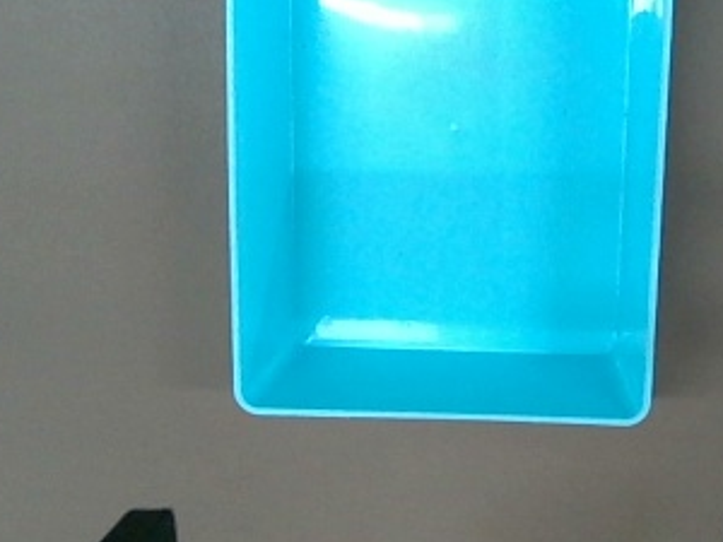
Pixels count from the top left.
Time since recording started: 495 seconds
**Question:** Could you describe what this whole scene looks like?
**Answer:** An empty, bright blue rectangular container sits on a plain grey-brown surface, with its far end cut off by the top of the photo. Light reflects off its glossy inside. A small black shape, probably part of the gripper, pokes in at the bottom left.

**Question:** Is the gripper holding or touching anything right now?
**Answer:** No, it doesn't appear to be holding or touching anything.

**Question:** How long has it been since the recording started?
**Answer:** It has been 495 seconds since the recording started.

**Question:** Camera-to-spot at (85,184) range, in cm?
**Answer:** About 65.8 cm.

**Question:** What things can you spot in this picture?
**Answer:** A blue container, a grey-brown surface, and a black shape at the bottom edge.

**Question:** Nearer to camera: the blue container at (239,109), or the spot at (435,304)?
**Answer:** The blue container at (239,109).

